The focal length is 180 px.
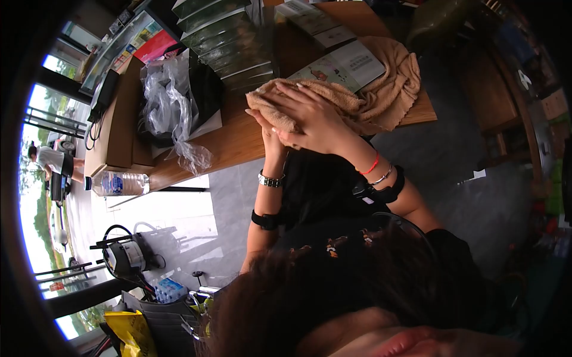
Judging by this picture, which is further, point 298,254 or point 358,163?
point 358,163

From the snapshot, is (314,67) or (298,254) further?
(314,67)

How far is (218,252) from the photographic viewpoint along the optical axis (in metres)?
1.175

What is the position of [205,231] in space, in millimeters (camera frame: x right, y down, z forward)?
(-667, 366, 1169)

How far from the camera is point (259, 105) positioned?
0.283 meters

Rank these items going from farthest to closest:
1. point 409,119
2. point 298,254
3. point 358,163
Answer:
point 409,119, point 358,163, point 298,254

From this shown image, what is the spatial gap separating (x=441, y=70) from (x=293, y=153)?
173.2 cm

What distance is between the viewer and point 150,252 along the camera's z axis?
1250mm

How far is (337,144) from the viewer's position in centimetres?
28.8

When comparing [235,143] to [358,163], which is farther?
[235,143]

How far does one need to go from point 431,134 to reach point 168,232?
2223 millimetres

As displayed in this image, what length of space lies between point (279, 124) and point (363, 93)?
201 millimetres

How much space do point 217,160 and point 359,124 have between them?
316 mm

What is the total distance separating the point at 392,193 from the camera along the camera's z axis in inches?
12.31

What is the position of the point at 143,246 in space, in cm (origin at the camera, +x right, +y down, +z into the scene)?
(-157.4, 67.0, 127.4)

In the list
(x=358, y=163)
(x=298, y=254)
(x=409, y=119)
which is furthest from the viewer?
(x=409, y=119)

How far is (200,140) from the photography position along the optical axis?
40.1 centimetres

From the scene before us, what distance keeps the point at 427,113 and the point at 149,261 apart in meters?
2.250

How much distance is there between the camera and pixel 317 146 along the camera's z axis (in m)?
0.292

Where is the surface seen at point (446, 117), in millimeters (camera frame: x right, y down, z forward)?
(1206, -520, 1060)

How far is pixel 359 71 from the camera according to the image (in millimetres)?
323

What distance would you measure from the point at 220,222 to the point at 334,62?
1.188 metres

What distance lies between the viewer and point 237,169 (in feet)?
3.827
